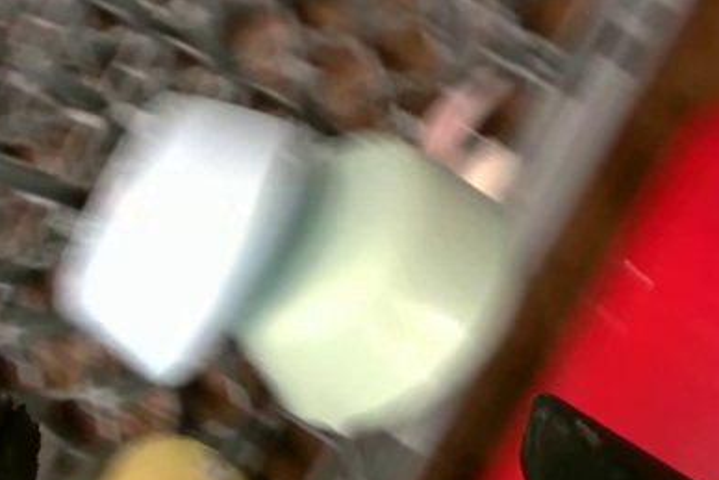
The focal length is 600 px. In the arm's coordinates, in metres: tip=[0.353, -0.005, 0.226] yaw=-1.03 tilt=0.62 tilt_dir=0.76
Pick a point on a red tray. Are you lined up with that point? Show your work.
Red tray: pixel (716, 338)
Where the gripper would land, going straight down: (342, 339)
Offset right in the image ≈ 0.186 m
Offset up in the image ≈ 0.003 m
Image right, in the arm's axes = (cos(yaw), sin(yaw)) = (cos(-1.03), sin(-1.03)) = (0.515, -0.857)
Image up, in the arm's axes = (-sin(yaw), cos(yaw)) = (0.857, 0.515)
Move = offset right × image right + offset up × image up = 0.186 × (0.515, -0.857) + 0.003 × (0.857, 0.515) = (0.098, -0.158) m
Target = tip + move = (0.353, -0.005) + (0.098, -0.158) = (0.451, -0.163) m
Length of the move = √(0.098² + (-0.158)²) = 0.186 m
Lined up (within 0.02 m)? 0.186 ≥ 0.02, so no
